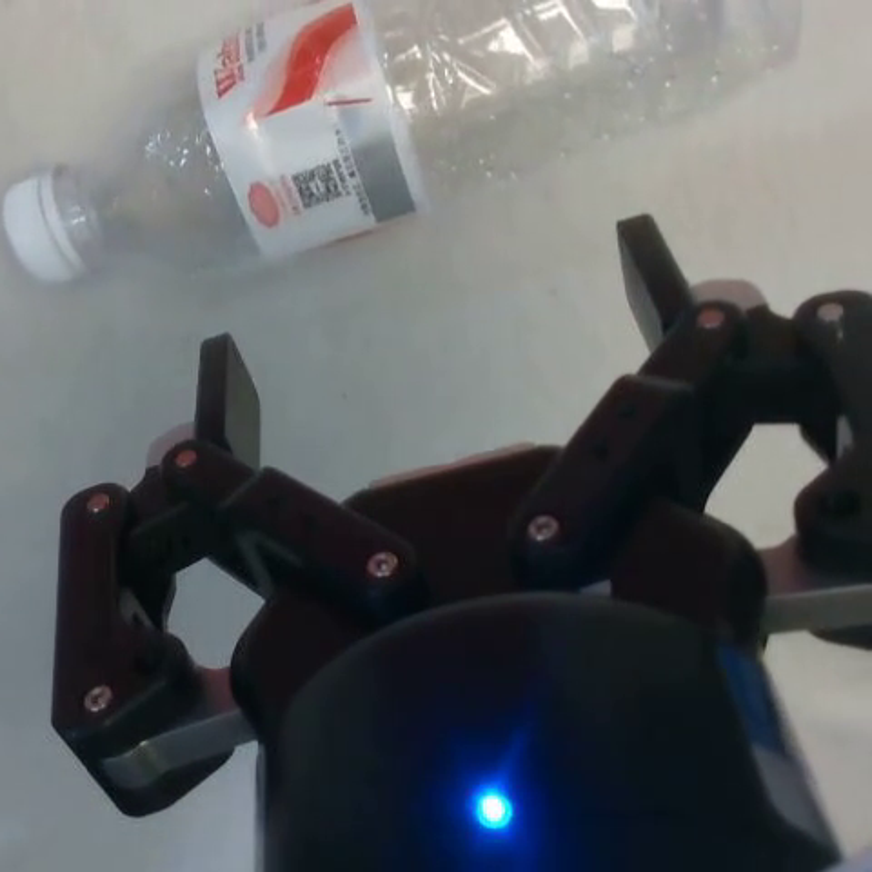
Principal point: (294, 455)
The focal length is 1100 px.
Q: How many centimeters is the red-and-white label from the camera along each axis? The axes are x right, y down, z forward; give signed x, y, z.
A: (0.4, -8.6, 29.2)
